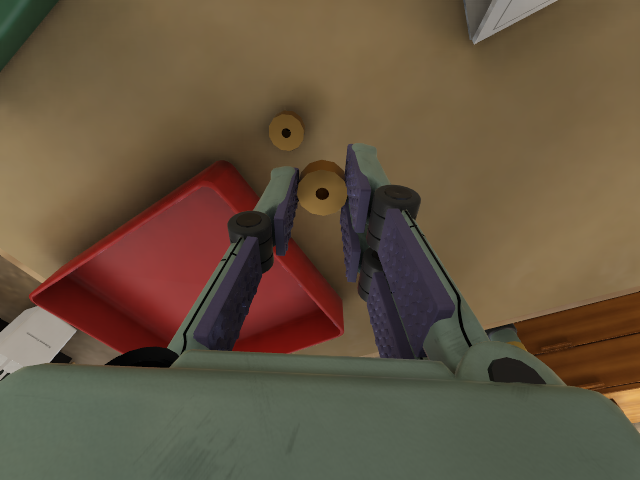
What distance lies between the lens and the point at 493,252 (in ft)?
0.899

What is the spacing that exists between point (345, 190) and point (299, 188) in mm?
22

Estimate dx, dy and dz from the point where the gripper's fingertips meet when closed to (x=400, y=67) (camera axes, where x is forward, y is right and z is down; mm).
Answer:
(56, 53, -97)

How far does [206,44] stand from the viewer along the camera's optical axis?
180mm

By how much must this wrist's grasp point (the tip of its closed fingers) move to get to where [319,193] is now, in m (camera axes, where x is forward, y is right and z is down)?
(0.013, -0.001, -0.006)

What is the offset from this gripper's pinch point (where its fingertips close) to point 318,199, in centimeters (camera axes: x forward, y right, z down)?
(0.8, -0.1, -0.2)

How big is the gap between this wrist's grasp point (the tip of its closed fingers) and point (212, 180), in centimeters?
10.0

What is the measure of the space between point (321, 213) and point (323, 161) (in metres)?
0.026

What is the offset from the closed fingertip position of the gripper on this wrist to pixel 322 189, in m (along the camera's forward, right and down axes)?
(0.017, 0.001, -0.009)

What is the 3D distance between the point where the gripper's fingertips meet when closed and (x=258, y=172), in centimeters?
12.0

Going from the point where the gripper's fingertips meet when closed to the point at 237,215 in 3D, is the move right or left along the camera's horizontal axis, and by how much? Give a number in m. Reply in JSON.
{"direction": "left", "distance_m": 0.029}

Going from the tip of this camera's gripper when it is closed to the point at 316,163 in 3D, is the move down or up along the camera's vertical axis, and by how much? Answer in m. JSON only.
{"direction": "up", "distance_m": 0.020}

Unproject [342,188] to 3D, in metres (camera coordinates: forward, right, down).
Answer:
(0.133, 0.011, -0.025)

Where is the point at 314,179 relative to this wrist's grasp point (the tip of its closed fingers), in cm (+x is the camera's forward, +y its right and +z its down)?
(0.1, -0.3, -1.1)

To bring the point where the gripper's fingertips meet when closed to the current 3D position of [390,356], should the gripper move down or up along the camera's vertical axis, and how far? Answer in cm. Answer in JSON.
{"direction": "down", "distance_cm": 5.2}

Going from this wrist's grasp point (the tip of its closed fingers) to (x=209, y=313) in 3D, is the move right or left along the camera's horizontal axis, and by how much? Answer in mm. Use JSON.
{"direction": "left", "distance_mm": 26}

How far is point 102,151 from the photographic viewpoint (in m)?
0.223

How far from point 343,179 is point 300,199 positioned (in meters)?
0.023

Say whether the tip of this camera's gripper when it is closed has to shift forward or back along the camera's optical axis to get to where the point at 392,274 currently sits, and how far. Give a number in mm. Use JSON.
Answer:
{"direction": "back", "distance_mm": 51}

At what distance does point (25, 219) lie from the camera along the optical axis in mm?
264
